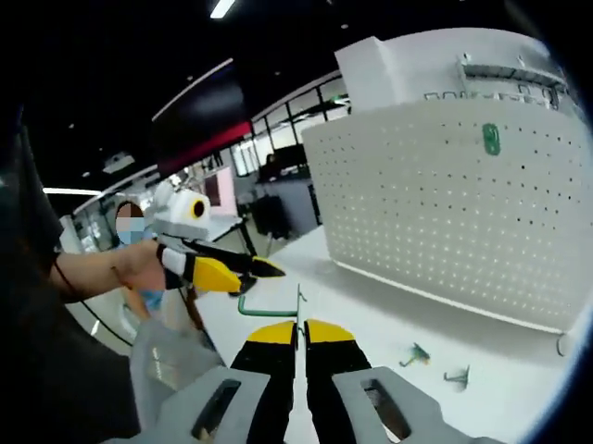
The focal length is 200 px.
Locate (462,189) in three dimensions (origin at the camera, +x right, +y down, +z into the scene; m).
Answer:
(0.244, -0.060, 0.215)

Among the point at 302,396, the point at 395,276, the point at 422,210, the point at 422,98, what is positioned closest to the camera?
the point at 302,396

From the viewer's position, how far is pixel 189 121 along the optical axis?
629mm

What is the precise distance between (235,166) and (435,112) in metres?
5.727

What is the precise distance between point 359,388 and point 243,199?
477.6 cm

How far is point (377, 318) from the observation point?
339mm

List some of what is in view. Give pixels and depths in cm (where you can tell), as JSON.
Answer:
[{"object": "pegboard", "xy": [454, 213], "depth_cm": 24.1}, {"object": "hook assembly", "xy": [270, 313]}]

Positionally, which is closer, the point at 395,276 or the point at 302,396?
the point at 302,396

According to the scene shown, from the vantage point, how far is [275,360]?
0.214 feet

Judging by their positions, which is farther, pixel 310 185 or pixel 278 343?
pixel 310 185

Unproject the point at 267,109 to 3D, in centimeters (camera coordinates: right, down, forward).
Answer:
(-87.1, -320.9, 450.5)

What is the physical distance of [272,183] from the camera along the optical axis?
2718 mm

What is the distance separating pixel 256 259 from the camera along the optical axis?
268 mm

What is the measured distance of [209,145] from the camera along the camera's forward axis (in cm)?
65.8

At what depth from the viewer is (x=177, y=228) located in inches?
8.15

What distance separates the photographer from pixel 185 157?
714mm

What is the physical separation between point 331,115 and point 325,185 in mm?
3722

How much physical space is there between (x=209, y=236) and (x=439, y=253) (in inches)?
30.39
